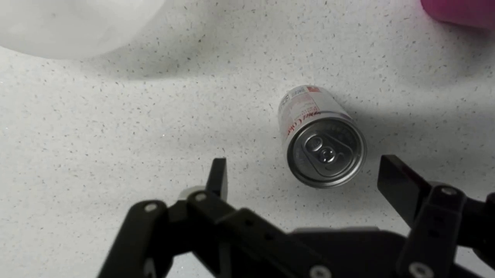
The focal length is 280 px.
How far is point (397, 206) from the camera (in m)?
0.142
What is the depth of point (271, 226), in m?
0.092
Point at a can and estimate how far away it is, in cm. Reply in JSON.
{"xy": [323, 143], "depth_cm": 18.4}
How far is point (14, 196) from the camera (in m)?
0.340
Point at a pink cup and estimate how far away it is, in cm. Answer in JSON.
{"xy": [470, 12], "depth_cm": 20.4}
